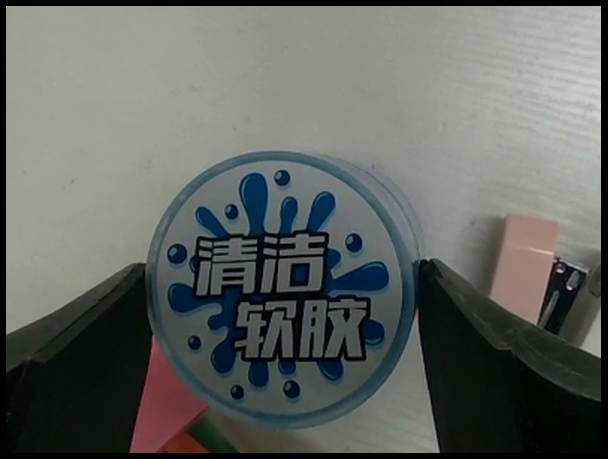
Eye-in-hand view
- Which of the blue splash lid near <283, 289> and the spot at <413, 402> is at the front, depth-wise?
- The blue splash lid near <283, 289>.
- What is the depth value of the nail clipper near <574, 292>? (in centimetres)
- 17.6 centimetres.
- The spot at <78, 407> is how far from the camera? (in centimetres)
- 9.8 centimetres.
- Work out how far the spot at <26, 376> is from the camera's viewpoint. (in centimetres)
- 8.2 centimetres.
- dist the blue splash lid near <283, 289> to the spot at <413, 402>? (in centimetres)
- 9.7 centimetres.
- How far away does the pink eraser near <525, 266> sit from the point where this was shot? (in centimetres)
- 17.5 centimetres.
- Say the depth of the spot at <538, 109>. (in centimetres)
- 19.2 centimetres.
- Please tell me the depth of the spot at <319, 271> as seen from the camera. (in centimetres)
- 13.4 centimetres.
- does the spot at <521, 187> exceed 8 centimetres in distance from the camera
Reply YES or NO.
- YES.
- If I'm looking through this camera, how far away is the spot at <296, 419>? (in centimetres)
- 13.6 centimetres.
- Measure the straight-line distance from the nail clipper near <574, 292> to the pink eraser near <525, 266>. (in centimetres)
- 1.7 centimetres.
